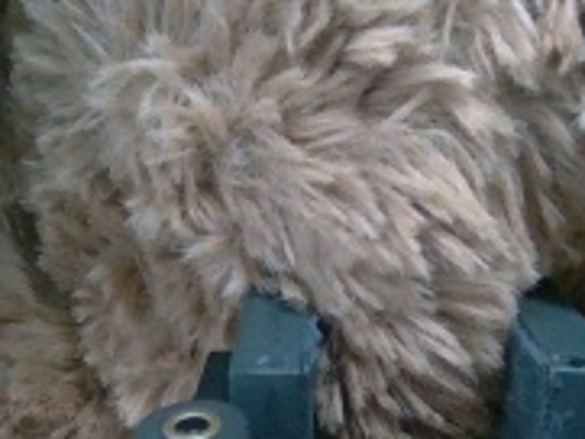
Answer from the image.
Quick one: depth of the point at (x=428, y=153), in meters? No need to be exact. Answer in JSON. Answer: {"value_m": 0.08}
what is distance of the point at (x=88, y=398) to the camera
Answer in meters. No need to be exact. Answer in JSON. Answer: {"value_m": 0.12}
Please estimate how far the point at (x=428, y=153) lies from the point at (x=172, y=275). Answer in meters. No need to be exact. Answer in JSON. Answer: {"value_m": 0.04}
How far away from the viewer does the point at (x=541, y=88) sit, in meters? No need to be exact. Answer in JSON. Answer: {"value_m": 0.08}
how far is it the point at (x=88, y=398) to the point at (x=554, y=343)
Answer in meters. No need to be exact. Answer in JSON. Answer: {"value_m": 0.08}
